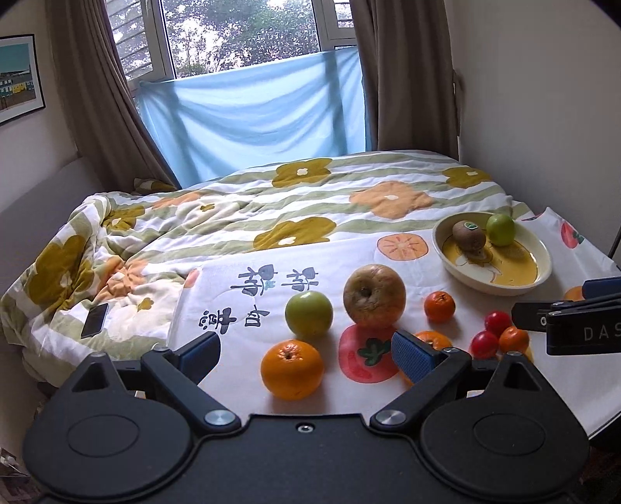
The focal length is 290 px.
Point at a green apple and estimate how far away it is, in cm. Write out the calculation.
Pixel: (307, 310)
Edges: (285, 320), (332, 309)
Size in pixels = √((332 − 285)² + (320 − 309)²) = 48 px
True size ≈ 5.4 cm
Depth = focal length × true size ÷ size in pixels = 290 × 5.4 ÷ 48 = 32.6 cm
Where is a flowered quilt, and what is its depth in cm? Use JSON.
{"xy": [128, 252], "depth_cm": 96.8}
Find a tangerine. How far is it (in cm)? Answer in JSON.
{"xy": [292, 366], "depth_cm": 25.5}
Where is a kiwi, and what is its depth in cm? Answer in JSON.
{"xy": [469, 237], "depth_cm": 38.3}
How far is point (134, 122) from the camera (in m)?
1.303
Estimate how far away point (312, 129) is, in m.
1.561
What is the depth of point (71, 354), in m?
0.579
